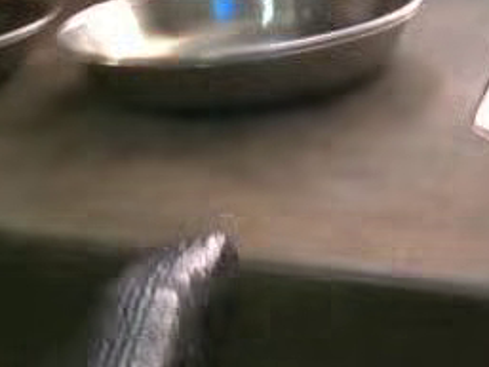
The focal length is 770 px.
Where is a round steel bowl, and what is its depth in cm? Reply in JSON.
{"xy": [168, 42], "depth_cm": 39.9}
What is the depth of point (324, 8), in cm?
40.5
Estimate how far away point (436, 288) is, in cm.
19.3
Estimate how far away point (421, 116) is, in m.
0.30
